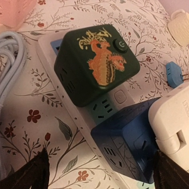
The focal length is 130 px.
How far is the blue cube at x=129, y=142 from the end effector fingertips, in mm? Digits only.
27
